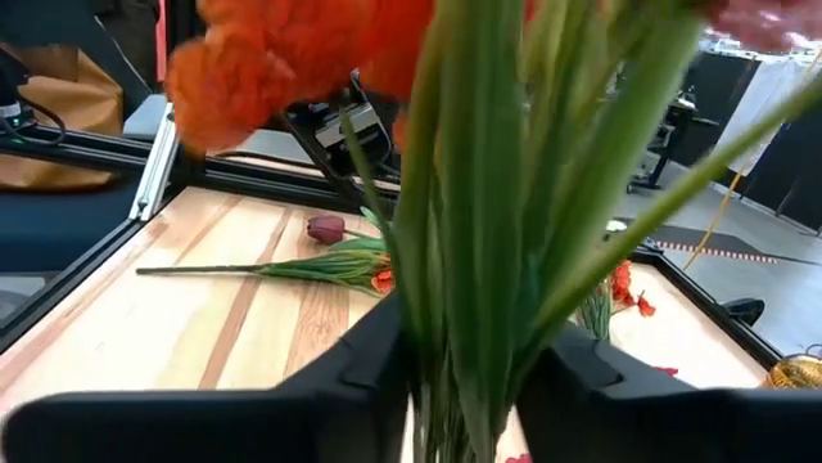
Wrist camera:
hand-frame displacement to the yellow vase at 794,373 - 284 mm right, then 160 mm down, then 171 mm forward
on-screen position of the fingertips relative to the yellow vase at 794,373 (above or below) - above
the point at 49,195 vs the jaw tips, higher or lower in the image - higher
